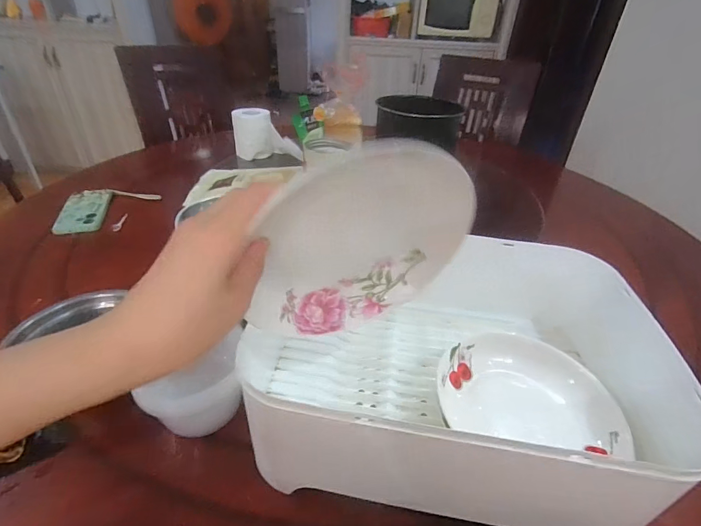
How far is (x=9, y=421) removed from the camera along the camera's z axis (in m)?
0.172

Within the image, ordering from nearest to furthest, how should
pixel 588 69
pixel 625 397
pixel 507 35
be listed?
pixel 625 397 < pixel 588 69 < pixel 507 35

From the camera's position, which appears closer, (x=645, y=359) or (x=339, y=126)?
(x=645, y=359)

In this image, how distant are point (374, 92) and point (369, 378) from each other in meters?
2.303

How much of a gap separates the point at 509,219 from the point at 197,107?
119.6cm

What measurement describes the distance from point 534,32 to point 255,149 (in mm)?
1956

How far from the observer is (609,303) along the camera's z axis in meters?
0.429

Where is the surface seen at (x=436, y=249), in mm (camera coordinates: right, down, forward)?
(78, -12, 350)

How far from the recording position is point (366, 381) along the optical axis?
0.455 m

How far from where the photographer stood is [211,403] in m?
0.412

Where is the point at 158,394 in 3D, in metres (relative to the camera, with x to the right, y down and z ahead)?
(-0.194, 0.132, 0.388)

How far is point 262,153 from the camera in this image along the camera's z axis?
0.977 m

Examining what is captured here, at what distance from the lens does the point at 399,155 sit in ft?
0.835

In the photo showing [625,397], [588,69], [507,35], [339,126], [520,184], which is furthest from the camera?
[507,35]

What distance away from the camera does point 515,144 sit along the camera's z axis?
1.374 metres

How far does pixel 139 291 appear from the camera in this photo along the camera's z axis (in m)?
0.214

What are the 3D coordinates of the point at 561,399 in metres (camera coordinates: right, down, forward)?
(0.220, 0.142, 0.401)

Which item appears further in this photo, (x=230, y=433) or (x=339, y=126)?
(x=339, y=126)

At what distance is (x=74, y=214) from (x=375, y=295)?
2.254 feet

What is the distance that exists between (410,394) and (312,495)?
5.84 inches

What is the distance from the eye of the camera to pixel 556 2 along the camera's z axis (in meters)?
2.018

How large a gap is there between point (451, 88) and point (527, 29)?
3.664 feet

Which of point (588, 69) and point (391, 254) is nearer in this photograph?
point (391, 254)
